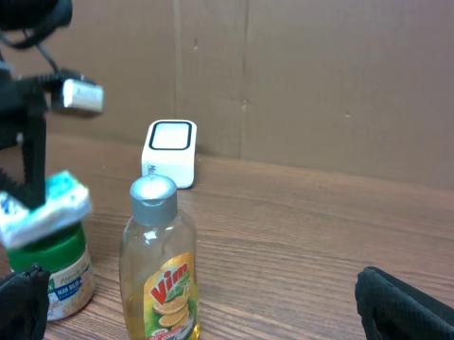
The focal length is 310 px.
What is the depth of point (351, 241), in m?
0.408
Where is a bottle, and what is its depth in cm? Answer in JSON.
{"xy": [159, 288], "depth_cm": 22.0}
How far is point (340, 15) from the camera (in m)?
0.495
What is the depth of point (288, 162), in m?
0.628
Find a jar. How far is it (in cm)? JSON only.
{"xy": [60, 253], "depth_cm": 26.5}
